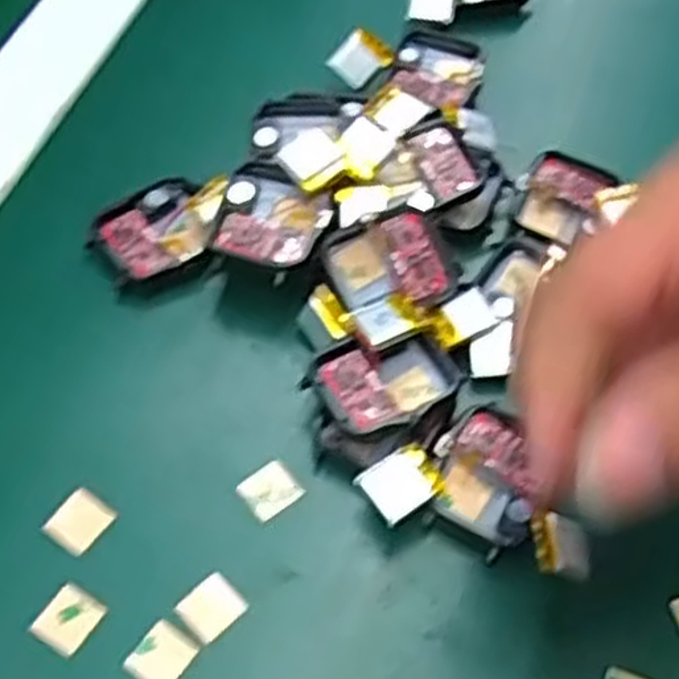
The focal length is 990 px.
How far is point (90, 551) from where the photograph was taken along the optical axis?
30.7cm

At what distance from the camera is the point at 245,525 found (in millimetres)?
314

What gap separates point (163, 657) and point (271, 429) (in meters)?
0.080

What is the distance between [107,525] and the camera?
312 millimetres

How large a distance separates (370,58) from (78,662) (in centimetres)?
25.3

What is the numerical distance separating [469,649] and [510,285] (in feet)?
0.439

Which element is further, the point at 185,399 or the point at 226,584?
the point at 185,399

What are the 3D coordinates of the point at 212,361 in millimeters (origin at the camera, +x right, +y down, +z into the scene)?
(-44, 8, 346)

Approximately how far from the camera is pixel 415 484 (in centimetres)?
30.2

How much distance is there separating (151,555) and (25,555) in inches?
1.50

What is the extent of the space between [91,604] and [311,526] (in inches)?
2.75

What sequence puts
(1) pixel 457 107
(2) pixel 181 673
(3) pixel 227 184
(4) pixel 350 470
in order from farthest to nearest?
1. (1) pixel 457 107
2. (3) pixel 227 184
3. (4) pixel 350 470
4. (2) pixel 181 673

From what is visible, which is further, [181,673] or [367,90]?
[367,90]

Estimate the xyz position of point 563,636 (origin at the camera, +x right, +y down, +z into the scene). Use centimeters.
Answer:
(6.8, 8.9, 29.8)

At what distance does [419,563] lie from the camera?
0.307 m

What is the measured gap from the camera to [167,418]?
33.4 cm

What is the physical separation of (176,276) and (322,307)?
61 millimetres

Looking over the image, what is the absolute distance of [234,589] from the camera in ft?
0.991

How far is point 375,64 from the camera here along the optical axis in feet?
1.325

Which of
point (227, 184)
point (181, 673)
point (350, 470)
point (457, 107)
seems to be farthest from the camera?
point (457, 107)

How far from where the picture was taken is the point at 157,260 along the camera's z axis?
35.5 centimetres

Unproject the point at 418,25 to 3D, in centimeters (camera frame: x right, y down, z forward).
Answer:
(3.4, -13.4, 41.7)
